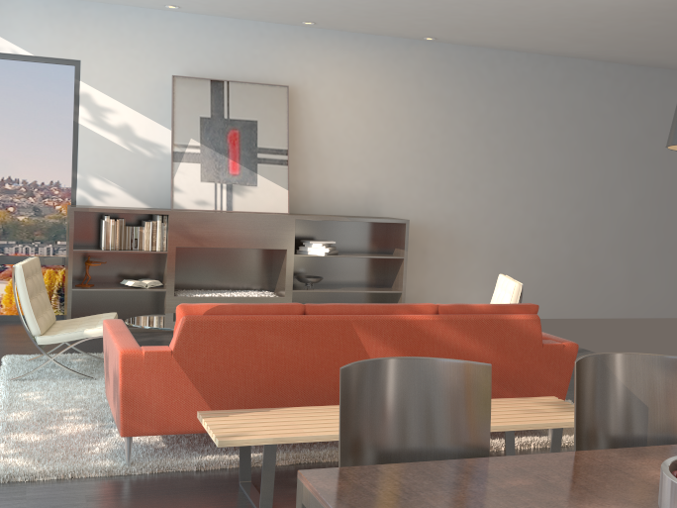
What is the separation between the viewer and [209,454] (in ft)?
15.1

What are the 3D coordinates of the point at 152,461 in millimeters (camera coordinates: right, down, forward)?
(-937, 1051, 4463)

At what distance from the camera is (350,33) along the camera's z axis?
9491 mm

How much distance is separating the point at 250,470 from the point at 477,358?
1.41 meters

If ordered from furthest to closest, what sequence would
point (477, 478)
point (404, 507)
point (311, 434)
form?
point (311, 434), point (477, 478), point (404, 507)

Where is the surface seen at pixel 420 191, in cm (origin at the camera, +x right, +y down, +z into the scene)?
(93, -71, 993)

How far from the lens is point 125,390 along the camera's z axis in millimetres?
4269

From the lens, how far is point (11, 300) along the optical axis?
28.4 feet

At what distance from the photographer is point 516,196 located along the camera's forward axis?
10.3 m

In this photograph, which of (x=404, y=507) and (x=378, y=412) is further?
(x=378, y=412)

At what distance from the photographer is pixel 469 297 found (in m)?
10.3

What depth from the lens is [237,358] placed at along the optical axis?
14.5ft

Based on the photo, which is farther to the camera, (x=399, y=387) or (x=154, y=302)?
(x=154, y=302)

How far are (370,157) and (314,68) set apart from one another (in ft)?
3.77

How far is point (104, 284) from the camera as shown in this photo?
8552mm

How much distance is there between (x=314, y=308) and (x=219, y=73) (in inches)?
201

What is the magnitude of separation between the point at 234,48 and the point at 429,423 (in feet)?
23.3

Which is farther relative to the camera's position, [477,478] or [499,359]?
[499,359]

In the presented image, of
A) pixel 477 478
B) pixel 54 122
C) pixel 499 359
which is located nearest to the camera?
pixel 477 478

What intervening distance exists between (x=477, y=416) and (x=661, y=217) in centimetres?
930

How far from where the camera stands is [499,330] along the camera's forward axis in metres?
4.86

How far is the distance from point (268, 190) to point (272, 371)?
185 inches

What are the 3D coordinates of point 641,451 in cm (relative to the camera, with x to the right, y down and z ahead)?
(92, 60, 265)
